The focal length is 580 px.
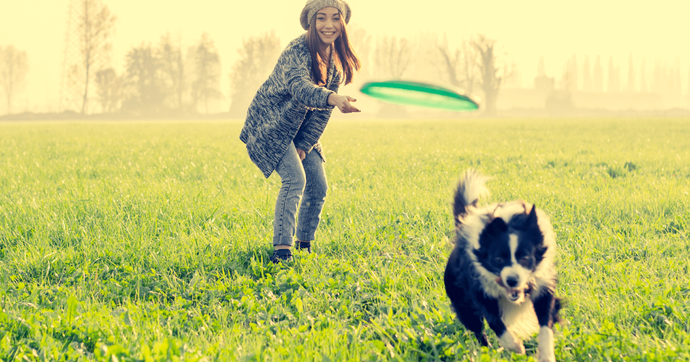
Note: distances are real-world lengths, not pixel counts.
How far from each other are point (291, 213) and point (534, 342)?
2.25m

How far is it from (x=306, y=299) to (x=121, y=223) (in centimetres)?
279

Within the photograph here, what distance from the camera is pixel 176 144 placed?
17247mm

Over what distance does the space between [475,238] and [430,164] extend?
8.17 metres

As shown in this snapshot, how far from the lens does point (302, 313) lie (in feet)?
12.2

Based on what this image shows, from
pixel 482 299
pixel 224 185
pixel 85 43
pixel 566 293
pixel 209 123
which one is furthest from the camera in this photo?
pixel 85 43

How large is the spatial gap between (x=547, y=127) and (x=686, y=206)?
2155cm

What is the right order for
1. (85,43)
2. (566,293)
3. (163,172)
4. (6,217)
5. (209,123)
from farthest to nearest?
(85,43) > (209,123) > (163,172) > (6,217) > (566,293)

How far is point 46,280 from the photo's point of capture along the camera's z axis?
4462 mm

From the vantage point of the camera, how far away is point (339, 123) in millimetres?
37197

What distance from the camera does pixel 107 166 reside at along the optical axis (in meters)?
11.2

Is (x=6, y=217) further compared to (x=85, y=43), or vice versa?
(x=85, y=43)

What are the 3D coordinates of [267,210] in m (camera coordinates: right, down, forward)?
(-0.91, 0.34, 6.75)

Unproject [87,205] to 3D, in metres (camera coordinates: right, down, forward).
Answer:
(-3.05, 0.29, 6.85)

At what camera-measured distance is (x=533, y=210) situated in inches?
122

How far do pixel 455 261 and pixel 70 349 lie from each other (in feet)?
7.33

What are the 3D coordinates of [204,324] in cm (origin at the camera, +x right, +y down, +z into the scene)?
(-86, 88, 352)

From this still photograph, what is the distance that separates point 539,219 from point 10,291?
3.70 m

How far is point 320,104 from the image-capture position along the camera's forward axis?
13.7 ft

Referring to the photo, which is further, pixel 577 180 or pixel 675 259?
pixel 577 180

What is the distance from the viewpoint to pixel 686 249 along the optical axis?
5102 millimetres

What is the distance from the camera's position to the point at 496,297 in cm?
322

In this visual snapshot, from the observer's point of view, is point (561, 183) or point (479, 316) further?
point (561, 183)
